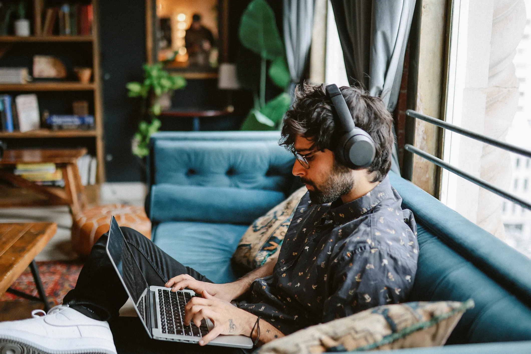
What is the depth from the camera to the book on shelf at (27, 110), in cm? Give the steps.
Opposite edges: (25, 94), (30, 130)
True span parallel to the image plane: about 32.1 cm
Span in the image = sqrt((30 - 25)^2 + (130 - 94)^2) = 36 px
Focal length: about 470 px
Distance from the camera = focal length * true span / span in the image = 470 * 32.1 / 36 = 419.1 cm
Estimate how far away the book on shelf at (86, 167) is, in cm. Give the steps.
Opposite edges: (85, 154), (89, 184)
True span parallel to the image plane: about 28.0 cm
Span in the image = sqrt((89 - 85)^2 + (184 - 154)^2) = 30 px
Distance from the camera = focal length * true span / span in the image = 470 * 28.0 / 30 = 438.7 cm
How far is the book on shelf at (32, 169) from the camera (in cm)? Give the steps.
Opposite edges: (14, 169), (56, 168)
True span parallel to the image plane: about 33.4 cm
Span in the image = sqrt((56 - 14)^2 + (169 - 168)^2) = 42 px
Distance from the camera = focal length * true span / span in the image = 470 * 33.4 / 42 = 373.8 cm
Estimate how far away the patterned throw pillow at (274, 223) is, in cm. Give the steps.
Opposite edges: (296, 190), (251, 270)
True span parallel to the image plane: about 36.8 cm
Span in the image = sqrt((296 - 251)^2 + (270 - 190)^2) = 92 px
Distance from the camera = focal length * true span / span in the image = 470 * 36.8 / 92 = 188.0 cm
